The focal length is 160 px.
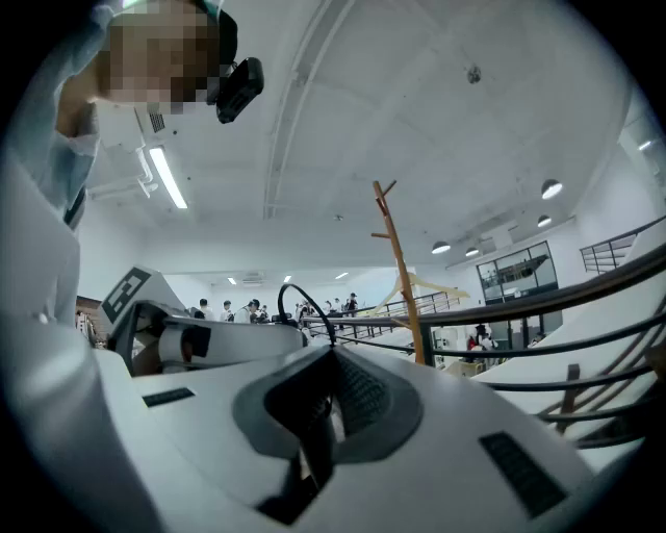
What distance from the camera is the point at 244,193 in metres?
2.50

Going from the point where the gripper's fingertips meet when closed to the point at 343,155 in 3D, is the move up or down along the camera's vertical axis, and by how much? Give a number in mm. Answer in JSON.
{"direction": "up", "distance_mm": 1900}

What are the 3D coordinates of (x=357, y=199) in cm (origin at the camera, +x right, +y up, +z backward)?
(51.4, 151.6, -329.6)

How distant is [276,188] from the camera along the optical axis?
8.532ft

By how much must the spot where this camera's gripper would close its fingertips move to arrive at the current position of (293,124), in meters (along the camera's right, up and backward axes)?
(-0.499, 1.854, -1.426)

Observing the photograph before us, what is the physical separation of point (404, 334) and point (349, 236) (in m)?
3.27

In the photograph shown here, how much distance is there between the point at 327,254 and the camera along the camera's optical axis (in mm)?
3736

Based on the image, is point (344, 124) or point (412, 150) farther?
point (412, 150)

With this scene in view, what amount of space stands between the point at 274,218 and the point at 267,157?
1546 millimetres

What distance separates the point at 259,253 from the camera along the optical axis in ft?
10.54

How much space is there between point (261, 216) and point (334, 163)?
6.188ft

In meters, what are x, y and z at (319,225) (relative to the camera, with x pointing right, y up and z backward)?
(-0.344, 1.018, -3.688)

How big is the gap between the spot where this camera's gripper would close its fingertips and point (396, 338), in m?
4.81

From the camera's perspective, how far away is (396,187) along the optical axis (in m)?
3.04

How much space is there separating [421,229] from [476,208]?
1.79m

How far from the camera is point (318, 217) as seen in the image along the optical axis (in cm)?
371.2

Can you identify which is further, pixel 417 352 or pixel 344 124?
pixel 344 124

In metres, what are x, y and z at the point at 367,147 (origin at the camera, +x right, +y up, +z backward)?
(0.540, 1.940, -2.136)

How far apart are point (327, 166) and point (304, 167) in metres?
0.39

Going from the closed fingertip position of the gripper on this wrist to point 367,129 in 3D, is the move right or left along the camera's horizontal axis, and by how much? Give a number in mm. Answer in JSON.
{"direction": "right", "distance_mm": 500}

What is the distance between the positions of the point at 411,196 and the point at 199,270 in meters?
5.00

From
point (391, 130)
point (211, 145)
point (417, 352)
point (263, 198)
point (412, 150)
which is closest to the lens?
point (417, 352)

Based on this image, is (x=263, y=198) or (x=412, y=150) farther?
(x=263, y=198)

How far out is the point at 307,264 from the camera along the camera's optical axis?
3570 millimetres

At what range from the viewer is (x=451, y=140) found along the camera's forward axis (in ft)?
6.12

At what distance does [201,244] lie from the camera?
2.76 meters

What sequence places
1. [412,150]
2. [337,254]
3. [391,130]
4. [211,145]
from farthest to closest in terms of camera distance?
[337,254], [412,150], [391,130], [211,145]
